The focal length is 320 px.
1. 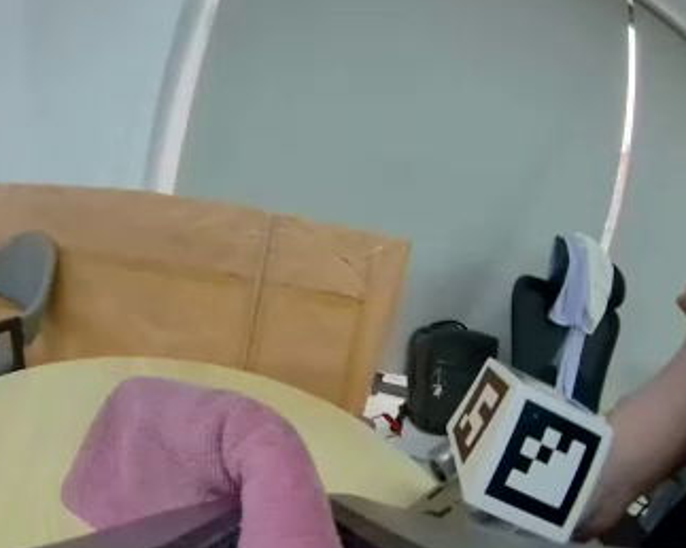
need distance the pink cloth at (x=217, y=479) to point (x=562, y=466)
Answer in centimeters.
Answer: 15.9
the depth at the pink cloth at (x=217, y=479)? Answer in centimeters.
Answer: 9.3
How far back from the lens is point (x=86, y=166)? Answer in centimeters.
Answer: 91.4
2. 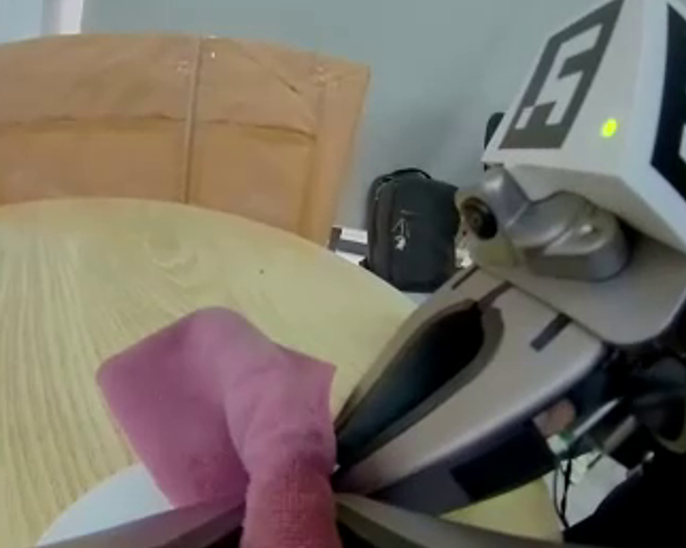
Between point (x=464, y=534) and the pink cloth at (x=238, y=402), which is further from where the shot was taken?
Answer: pink cloth at (x=238, y=402)
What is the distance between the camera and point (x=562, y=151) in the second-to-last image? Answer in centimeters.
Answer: 121.1
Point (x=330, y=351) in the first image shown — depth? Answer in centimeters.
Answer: 96.9
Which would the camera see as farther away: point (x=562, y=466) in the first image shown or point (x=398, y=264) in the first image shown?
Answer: point (x=398, y=264) in the first image shown
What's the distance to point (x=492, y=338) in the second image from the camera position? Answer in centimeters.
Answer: 10.4
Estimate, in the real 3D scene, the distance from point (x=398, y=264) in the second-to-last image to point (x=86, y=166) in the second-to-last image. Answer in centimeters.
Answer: 112.6
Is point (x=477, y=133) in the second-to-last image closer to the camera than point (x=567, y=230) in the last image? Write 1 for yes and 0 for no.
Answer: 0
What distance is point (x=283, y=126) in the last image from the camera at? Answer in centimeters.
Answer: 78.8
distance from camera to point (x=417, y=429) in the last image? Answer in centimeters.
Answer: 9.7
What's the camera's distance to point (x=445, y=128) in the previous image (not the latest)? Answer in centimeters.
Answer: 116.6
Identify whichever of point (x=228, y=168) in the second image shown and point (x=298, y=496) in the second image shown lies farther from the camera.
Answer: point (x=228, y=168) in the second image shown
